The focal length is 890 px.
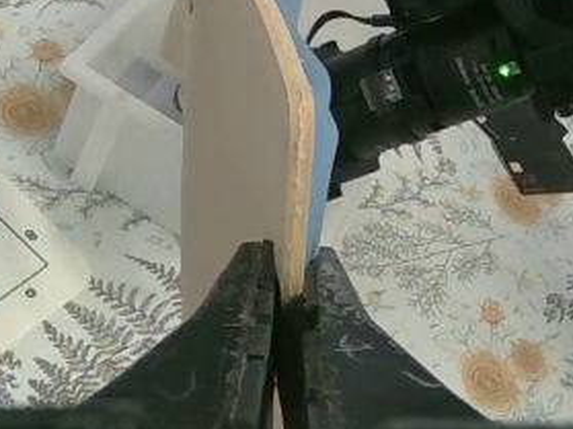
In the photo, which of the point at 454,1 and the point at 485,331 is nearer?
the point at 454,1

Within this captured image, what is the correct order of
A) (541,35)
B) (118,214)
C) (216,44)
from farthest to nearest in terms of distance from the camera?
(118,214) → (541,35) → (216,44)

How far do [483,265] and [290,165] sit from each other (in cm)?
51.0

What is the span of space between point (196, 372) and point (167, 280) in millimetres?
410

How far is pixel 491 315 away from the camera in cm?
58.9

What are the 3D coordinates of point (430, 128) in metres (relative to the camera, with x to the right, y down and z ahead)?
(0.072, -0.043, 0.437)

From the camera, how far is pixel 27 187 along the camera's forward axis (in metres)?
0.489

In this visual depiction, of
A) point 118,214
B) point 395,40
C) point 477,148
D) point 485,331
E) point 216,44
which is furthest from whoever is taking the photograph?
point 477,148

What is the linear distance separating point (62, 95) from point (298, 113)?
443mm

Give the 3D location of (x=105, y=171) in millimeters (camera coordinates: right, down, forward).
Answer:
(-100, -24, 490)

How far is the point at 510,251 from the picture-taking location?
63.4 cm

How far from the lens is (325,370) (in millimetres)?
91

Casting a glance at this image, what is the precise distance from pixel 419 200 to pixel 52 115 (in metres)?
0.258

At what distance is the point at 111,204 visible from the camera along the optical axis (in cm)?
50.7

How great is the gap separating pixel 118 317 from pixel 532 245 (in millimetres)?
325

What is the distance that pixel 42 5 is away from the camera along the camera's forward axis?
0.577 m

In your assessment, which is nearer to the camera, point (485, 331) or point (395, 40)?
point (395, 40)

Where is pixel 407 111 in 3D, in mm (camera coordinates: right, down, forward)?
(60, -51, 431)

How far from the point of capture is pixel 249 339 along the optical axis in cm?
10.0

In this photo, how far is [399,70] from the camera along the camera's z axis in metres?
0.425

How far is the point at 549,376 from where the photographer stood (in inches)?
22.77

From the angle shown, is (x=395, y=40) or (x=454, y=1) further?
(x=395, y=40)

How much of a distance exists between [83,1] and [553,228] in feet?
1.258
